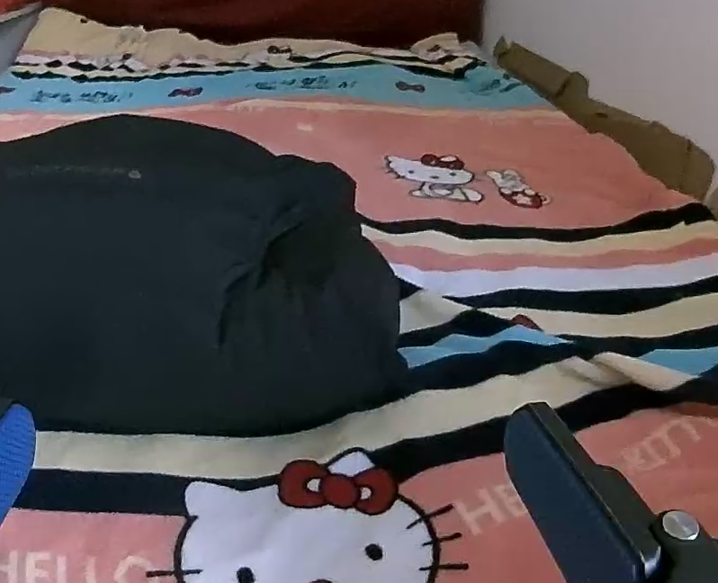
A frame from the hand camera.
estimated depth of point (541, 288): 613 mm
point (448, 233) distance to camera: 721 mm
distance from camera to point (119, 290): 347 mm
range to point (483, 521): 307 mm
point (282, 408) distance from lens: 369 mm
